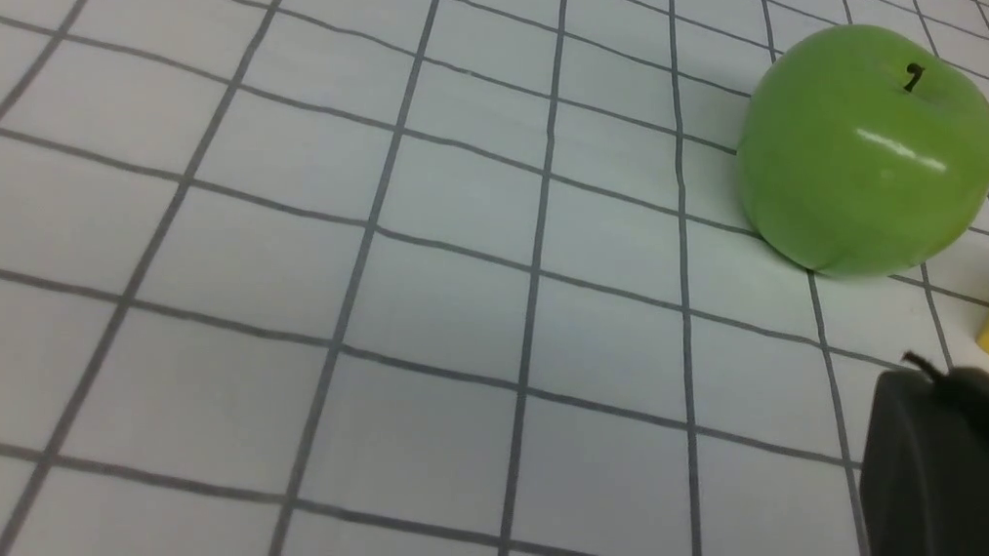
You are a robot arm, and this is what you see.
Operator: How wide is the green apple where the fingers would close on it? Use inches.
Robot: 3.0
